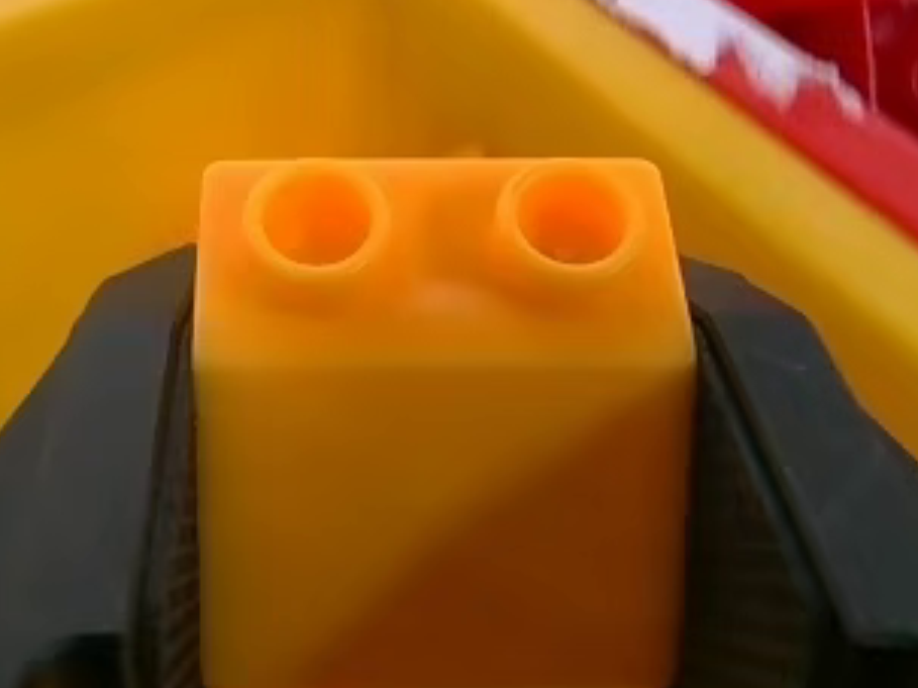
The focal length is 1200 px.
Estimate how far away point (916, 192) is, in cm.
12.2
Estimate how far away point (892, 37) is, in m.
0.200
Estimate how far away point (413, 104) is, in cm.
17.1
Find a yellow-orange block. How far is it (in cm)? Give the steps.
Location: (449, 344)
Edges: (199, 442), (687, 434)
Apparent size = √((687 - 199)² + (442 - 434)²) = 488 px
True size ≈ 3.2 cm
Distance from the camera = focal length × true size / apparent size = 1200 × 3.2 / 488 = 7.9 cm
